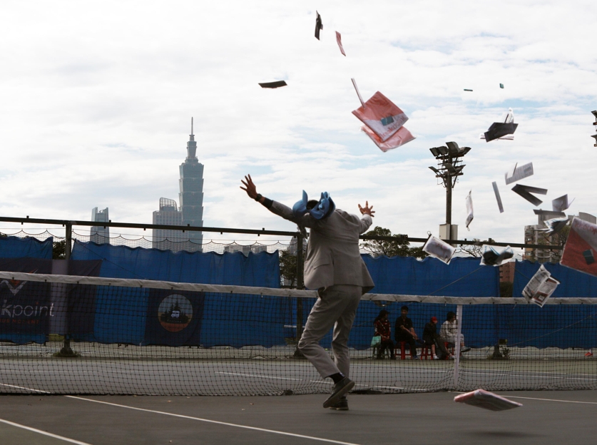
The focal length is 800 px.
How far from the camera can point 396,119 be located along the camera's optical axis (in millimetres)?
8812

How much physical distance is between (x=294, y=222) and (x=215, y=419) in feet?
6.13

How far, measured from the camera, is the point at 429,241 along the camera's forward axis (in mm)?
9672

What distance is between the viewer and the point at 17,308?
48.6ft

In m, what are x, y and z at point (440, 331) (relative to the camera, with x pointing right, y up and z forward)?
(3.01, -2.31, 16.92)

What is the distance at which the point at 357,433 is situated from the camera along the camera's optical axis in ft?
17.9

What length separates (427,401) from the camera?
7.99 metres

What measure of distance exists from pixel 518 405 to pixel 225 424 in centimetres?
219

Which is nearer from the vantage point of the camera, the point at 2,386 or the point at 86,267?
the point at 2,386

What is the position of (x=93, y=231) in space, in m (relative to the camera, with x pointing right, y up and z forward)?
(-4.08, -0.18, 15.92)

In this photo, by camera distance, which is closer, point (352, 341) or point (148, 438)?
point (148, 438)

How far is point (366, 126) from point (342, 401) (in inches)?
122

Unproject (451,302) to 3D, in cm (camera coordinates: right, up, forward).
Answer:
(195, -101, 1016)

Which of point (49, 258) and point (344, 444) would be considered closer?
point (344, 444)

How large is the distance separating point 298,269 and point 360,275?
386 inches

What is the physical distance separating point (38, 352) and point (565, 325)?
11.5m

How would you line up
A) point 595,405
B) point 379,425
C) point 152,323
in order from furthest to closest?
point 152,323
point 595,405
point 379,425

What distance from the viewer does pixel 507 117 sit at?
9609mm

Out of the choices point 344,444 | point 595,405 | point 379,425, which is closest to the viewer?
point 344,444

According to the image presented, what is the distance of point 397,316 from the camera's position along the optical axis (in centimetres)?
1803

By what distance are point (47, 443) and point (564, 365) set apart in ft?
42.7

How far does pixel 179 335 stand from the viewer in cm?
1538

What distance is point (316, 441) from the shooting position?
5.07 m
